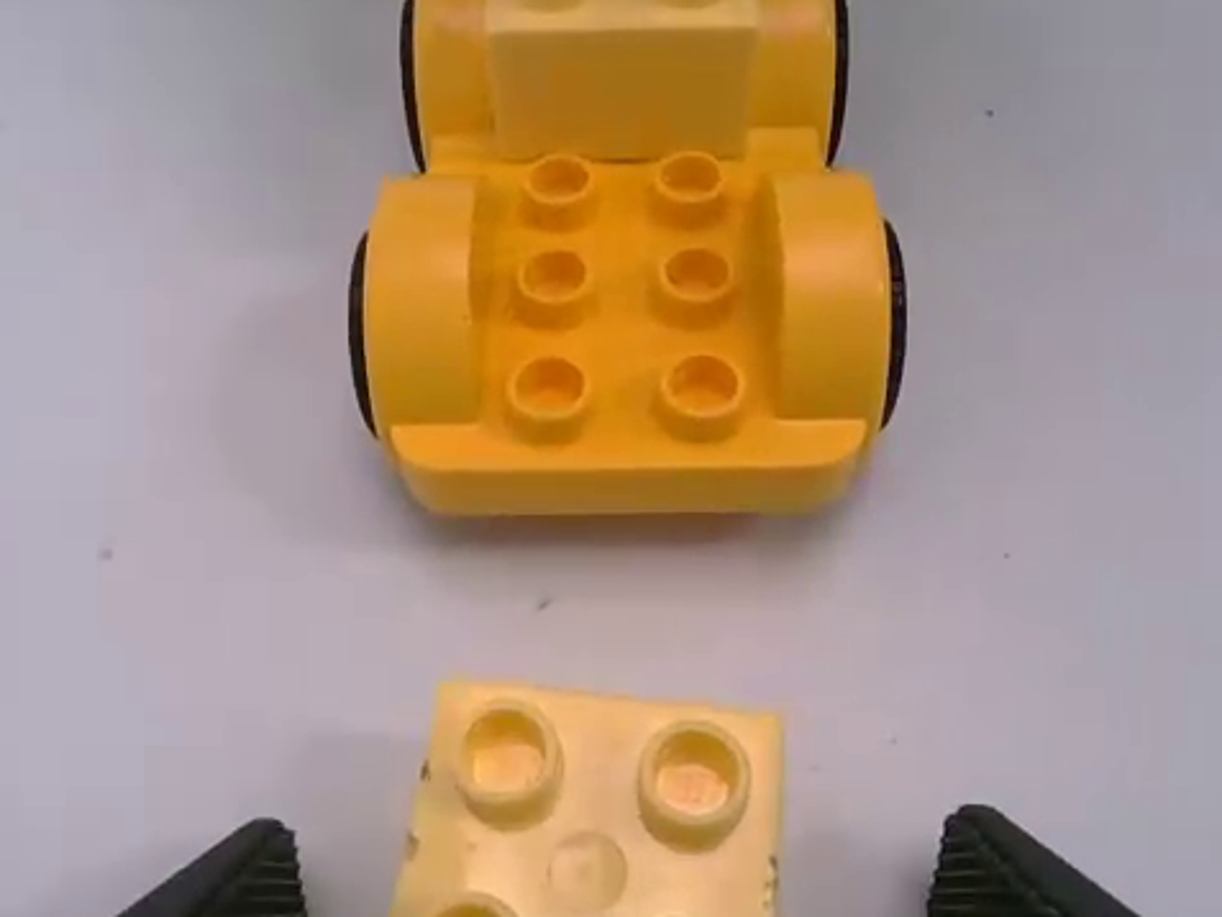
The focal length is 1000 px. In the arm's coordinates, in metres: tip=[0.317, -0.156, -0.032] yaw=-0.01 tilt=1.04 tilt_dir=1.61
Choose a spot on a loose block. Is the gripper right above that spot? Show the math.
Loose block: pixel (590, 869)
Spot straight below the gripper: (621, 872)
Error right in the image ≈ -0.001 m
Error up in the image ≈ -0.003 m
Image right, in the arm's axes = (cos(yaw), sin(yaw)) = (cos(-0.01), sin(-0.01)) = (1.000, -0.010)
Image up, in the arm's axes = (-sin(yaw), cos(yaw)) = (0.010, 1.000)
Move = error right · image right + error up · image up = -0.001 · (1.000, -0.010) + (-0.003) · (0.010, 1.000) = (-0.001, -0.003) m
Target = tip + move = (0.317, -0.156) + (-0.001, -0.003) = (0.316, -0.159) m
Distance to move = √((-0.001)² + (-0.003)²) = 0.003 m
Lined up (within 0.02 m)? 0.003 < 0.02, so yes
